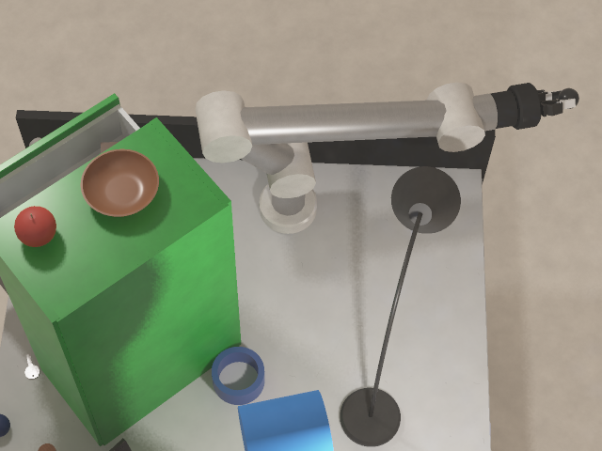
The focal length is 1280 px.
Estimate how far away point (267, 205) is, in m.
2.571
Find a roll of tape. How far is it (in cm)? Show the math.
Pixel: (235, 357)
Edges: (212, 375), (263, 375)
Size in pixels = 263 - 212 = 51 px
Actual size ≈ 9.6 cm
Depth = focal length * actual size / size in pixels = 1280 * 9.6 / 51 = 240.9 cm
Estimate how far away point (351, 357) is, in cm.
245.4
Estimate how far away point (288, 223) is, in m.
2.552
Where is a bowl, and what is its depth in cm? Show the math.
Pixel: (119, 182)
Edges: (81, 183), (158, 183)
Size in pixels = 158 - 81 = 77 px
Actual size ≈ 11.8 cm
Depth = focal length * actual size / size in pixels = 1280 * 11.8 / 77 = 196.2 cm
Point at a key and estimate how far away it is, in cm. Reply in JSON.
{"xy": [31, 369], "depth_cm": 243.0}
